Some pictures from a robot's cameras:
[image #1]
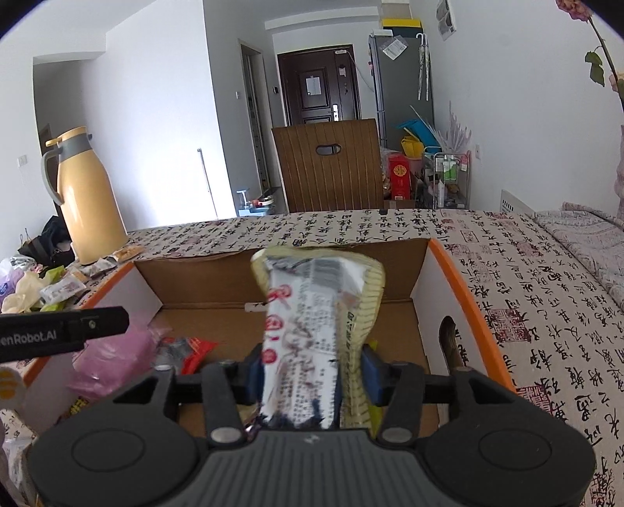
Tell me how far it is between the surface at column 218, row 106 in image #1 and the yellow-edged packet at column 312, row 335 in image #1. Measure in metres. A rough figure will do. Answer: Best guess: 2.8 metres.
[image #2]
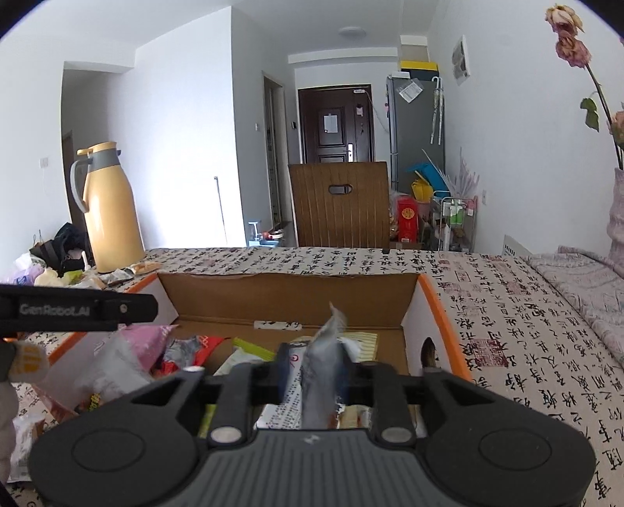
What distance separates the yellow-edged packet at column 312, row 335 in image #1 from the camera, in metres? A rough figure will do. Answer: Roughly 0.1 metres.
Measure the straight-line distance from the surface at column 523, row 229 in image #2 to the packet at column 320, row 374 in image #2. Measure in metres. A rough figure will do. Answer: 1.3 metres or so.
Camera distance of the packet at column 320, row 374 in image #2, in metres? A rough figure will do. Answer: Depth: 0.1 metres.
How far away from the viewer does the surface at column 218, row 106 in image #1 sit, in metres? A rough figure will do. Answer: It's roughly 2.2 metres from the lens.
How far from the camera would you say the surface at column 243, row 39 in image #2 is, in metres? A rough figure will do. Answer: Around 2.2 metres.
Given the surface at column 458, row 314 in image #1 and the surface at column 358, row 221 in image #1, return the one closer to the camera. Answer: The surface at column 458, row 314 in image #1 is closer.
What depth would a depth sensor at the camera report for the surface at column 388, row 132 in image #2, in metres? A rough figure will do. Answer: Its depth is about 3.9 metres.
